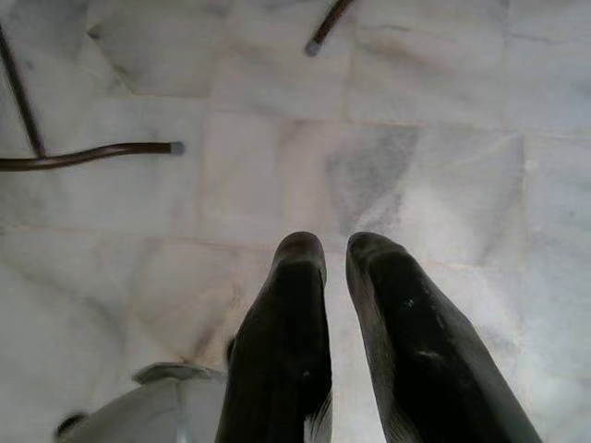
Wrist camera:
Measured from the camera, is the point at (187, 223) farther than the point at (515, 293)? Answer yes or no. -> Yes
The point at (187, 223) and the point at (112, 184): distance? I need it in centimetres. -> That's roughly 21.9 centimetres.
How far is the point at (194, 192) from where the picture was taken? I need it in centimetres. -> Looks like 74.8 centimetres.
Along the viewing direction, how far away is the point at (44, 276)? I need it in centimetres. -> It's 79.4 centimetres away.
